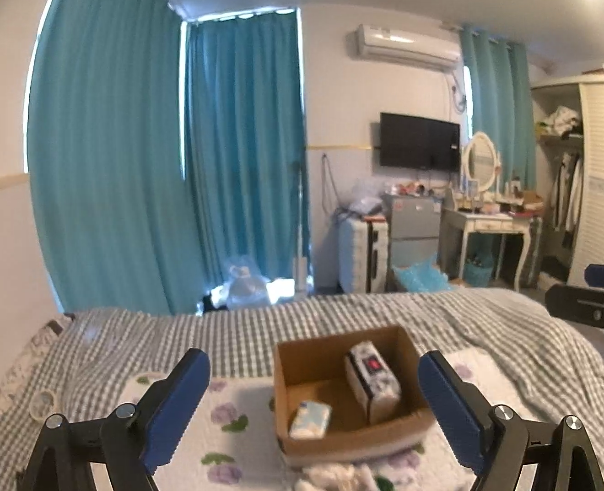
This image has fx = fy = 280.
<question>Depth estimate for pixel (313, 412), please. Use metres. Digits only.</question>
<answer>0.360</answer>
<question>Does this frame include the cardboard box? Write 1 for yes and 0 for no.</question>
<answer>1</answer>
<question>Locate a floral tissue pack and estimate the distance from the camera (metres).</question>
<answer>(374, 380), 0.364 metres</answer>
